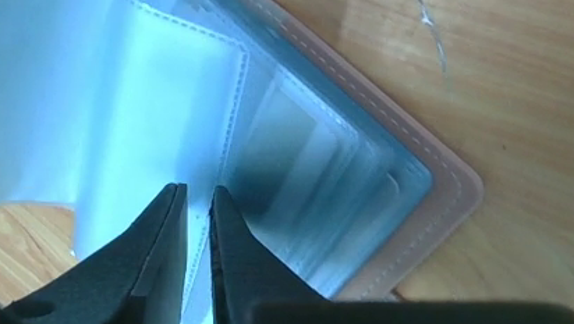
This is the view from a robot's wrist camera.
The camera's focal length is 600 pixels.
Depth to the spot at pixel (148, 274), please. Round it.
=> 9cm
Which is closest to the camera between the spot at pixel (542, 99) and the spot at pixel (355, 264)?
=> The spot at pixel (542, 99)
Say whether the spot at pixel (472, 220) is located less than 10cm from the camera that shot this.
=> Nope
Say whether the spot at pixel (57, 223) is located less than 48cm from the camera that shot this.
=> Yep
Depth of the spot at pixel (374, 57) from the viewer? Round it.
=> 13cm
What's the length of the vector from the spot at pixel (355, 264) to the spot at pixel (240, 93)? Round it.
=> 5cm
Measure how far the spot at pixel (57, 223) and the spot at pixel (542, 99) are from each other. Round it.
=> 19cm
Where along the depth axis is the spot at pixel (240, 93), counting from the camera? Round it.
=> 14cm
